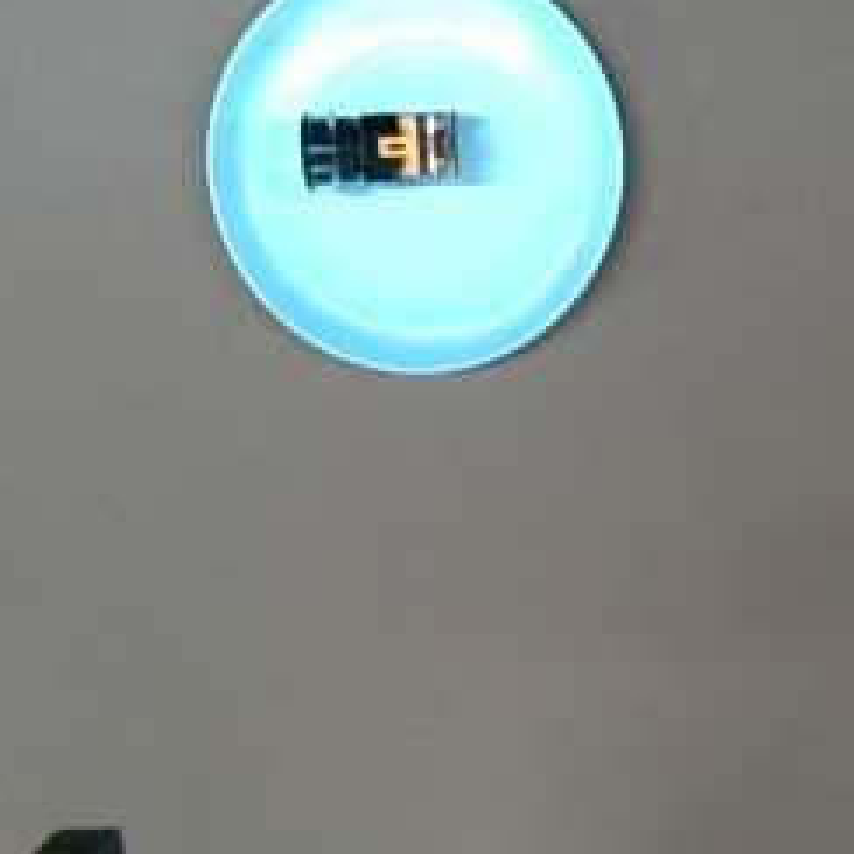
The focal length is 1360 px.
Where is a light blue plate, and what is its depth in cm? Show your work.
Pixel: (418, 278)
Endpoints: (208, 161), (621, 161)
Size in the image = 621 − 208 = 413 px
Real size ≈ 18.3 cm
Depth = focal length × real size ÷ size in the image = 1360 × 18.3 ÷ 413 = 60.3 cm
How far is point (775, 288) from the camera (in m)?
0.61
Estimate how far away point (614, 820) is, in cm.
66.5
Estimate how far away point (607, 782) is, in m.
0.66
